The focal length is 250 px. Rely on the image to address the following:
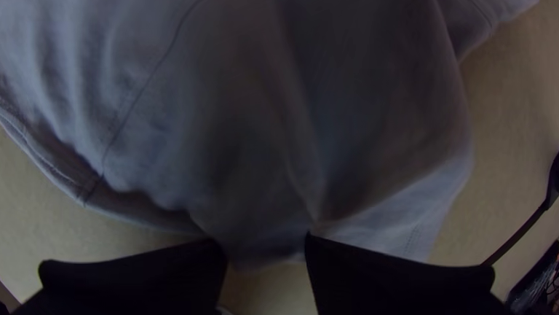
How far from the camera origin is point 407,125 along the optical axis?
0.09 m

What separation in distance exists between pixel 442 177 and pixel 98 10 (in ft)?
0.53

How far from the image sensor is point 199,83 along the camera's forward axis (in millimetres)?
81

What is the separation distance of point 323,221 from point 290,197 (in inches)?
0.75

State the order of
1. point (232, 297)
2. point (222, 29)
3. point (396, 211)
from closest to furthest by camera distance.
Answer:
point (222, 29), point (396, 211), point (232, 297)

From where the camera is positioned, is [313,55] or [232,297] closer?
[313,55]

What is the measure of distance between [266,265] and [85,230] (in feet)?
0.33

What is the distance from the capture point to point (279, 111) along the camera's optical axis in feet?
0.29

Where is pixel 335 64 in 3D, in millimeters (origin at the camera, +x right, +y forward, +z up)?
(20, 83, 33)

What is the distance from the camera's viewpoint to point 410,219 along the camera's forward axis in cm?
10.8

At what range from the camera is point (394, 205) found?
103 millimetres

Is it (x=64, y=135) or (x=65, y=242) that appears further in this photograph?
(x=65, y=242)

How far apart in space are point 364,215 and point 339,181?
2.1 cm

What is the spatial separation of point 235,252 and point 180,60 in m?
0.08

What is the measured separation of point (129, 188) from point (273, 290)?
0.301 ft

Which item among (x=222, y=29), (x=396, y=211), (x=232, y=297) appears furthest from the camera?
(x=232, y=297)

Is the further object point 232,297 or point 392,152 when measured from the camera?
point 232,297

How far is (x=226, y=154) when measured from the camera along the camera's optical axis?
9.2 centimetres

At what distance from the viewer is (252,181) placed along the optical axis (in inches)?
3.73

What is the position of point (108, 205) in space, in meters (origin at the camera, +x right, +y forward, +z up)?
(-0.077, 0.092, -0.021)

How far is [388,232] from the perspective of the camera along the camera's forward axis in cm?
10.9

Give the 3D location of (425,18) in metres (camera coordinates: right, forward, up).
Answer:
(0.056, 0.074, 0.054)

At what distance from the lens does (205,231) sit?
0.332 ft
